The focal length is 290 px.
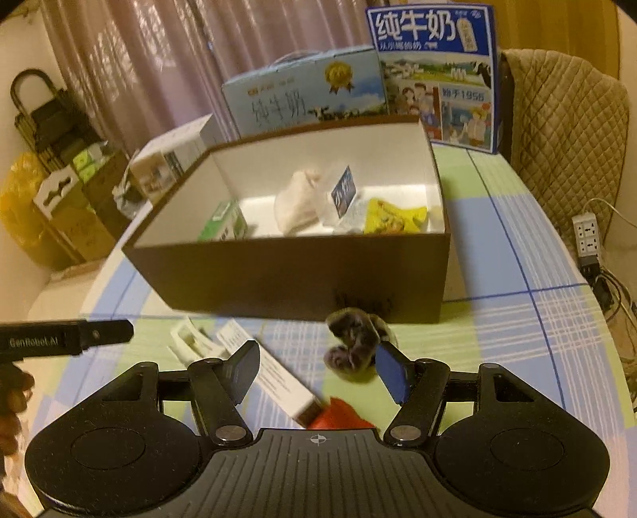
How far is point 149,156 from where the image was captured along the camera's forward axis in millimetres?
497

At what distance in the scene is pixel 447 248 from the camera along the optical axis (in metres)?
0.20

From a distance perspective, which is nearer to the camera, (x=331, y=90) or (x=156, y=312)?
(x=156, y=312)

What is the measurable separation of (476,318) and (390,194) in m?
0.23

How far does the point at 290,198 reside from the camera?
40.3 centimetres

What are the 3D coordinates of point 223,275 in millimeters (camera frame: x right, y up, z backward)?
(-94, -1, -283)

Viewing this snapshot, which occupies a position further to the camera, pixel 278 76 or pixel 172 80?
pixel 172 80

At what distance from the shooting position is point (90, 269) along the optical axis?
106.3 centimetres

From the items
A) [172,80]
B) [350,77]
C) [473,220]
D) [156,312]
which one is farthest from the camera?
[172,80]

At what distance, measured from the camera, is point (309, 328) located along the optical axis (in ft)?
1.02

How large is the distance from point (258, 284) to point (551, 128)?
66.7cm

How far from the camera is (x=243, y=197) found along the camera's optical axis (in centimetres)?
51.5

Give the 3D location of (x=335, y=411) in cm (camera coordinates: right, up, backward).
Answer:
(1.4, -11.0, -22.3)

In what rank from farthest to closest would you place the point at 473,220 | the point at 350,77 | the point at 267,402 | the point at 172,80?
the point at 172,80 > the point at 350,77 > the point at 473,220 > the point at 267,402

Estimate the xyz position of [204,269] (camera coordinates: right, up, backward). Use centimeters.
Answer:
(-11.4, 0.6, -28.2)

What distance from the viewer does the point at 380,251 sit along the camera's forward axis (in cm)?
21.7

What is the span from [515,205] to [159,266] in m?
0.47

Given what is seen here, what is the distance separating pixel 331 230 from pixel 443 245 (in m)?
0.22

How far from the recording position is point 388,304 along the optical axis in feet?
0.87

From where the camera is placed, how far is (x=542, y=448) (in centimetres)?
4.2

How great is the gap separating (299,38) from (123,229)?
3.808ft

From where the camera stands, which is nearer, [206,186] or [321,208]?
[321,208]

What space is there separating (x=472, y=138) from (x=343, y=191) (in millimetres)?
286
